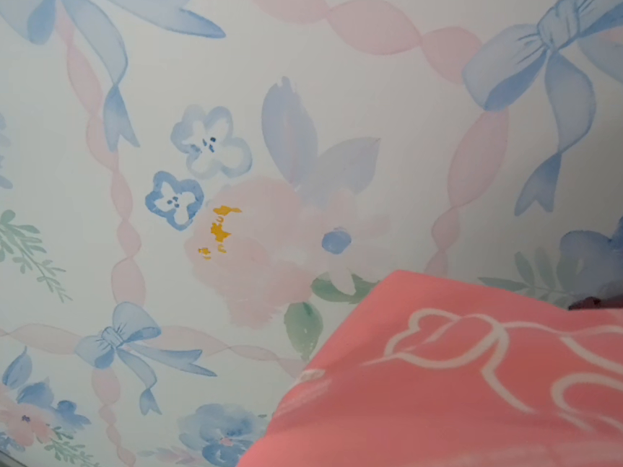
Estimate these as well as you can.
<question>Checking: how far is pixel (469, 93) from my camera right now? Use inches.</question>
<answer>16.2 inches.</answer>
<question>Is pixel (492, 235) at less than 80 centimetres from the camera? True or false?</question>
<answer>True.</answer>
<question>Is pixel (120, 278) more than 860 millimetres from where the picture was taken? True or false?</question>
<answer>False.</answer>
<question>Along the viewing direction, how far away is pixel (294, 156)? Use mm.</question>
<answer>453 millimetres.</answer>
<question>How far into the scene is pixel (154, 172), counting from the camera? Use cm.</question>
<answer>47.5 centimetres.</answer>
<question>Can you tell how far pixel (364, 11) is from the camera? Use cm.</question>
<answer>38.6 centimetres.</answer>
